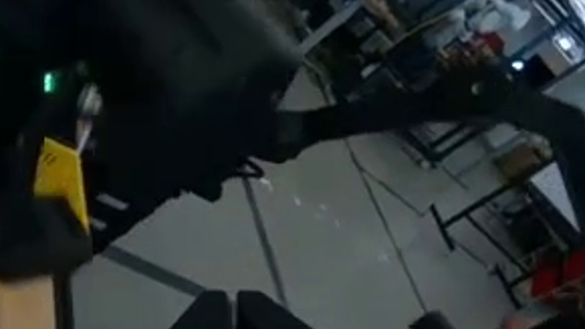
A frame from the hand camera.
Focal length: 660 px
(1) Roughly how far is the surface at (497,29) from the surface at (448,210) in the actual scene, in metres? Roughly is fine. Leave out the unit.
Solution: 1.5
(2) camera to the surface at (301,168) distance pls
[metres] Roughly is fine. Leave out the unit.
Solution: 4.0
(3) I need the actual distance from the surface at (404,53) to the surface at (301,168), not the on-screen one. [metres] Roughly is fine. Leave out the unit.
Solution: 1.9
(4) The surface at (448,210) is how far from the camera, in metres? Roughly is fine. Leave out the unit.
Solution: 5.6
